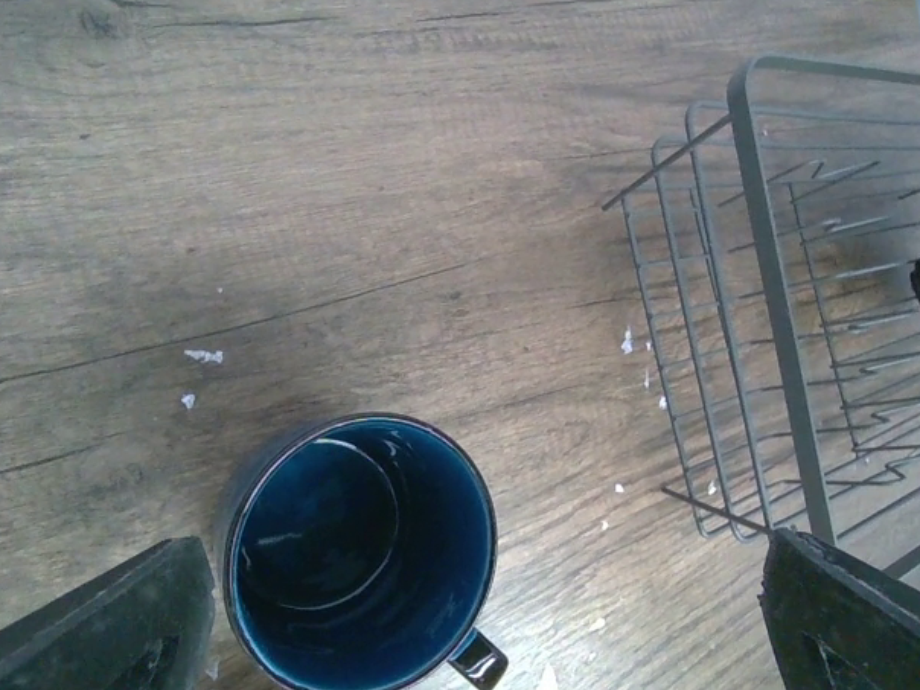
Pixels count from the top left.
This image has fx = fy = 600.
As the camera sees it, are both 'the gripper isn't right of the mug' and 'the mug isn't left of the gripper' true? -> No
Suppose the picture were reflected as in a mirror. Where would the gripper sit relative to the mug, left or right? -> Left
